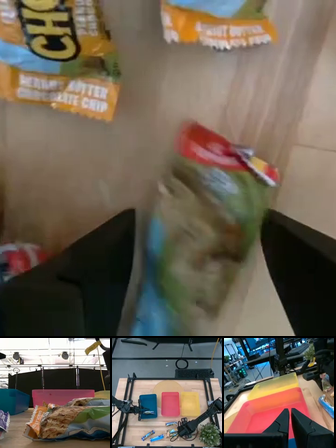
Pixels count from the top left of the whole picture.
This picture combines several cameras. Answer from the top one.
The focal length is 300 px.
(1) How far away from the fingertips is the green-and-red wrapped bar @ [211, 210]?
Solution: 0.017 meters from the fingertips.
